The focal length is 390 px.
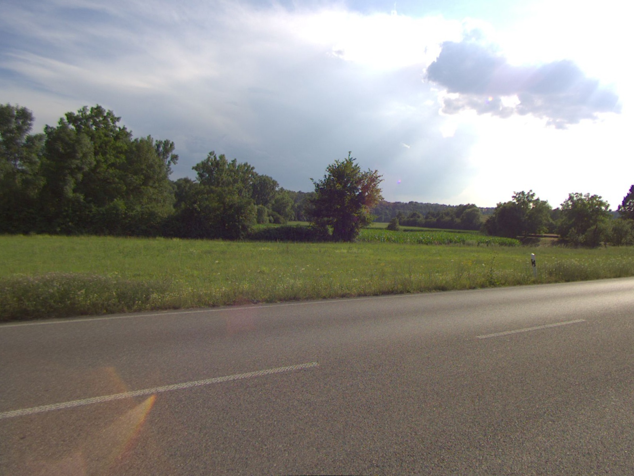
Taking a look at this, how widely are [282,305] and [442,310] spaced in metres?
3.28

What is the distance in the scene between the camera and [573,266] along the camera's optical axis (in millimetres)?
16007

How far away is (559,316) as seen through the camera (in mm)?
7550

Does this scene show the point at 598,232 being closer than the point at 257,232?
No

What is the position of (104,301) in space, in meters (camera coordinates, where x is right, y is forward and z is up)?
(-3.95, 7.35, -1.14)

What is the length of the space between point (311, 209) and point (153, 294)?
115 feet

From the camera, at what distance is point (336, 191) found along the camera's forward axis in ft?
137

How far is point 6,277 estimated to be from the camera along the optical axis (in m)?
4.35

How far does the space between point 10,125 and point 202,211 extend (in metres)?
21.0

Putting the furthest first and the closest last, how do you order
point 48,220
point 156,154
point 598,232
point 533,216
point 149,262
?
point 533,216 > point 598,232 > point 156,154 > point 48,220 > point 149,262

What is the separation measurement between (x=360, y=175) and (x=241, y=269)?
30895 millimetres

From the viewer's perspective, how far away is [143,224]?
3651 cm

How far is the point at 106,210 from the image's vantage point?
36.3 metres

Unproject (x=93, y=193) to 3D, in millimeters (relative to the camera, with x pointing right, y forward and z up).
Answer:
(-21194, 37802, 4031)

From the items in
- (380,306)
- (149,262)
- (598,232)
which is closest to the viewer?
(380,306)

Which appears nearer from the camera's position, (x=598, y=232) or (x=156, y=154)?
(x=156, y=154)

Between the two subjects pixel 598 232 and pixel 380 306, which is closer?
pixel 380 306

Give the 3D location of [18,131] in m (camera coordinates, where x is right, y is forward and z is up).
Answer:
(-28.51, 38.33, 9.76)

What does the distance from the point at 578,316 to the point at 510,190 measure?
3092 inches

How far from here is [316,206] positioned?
42156 millimetres

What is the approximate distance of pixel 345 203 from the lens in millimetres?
43021

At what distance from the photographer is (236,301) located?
8315 millimetres

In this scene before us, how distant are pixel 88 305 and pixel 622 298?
41.1 ft
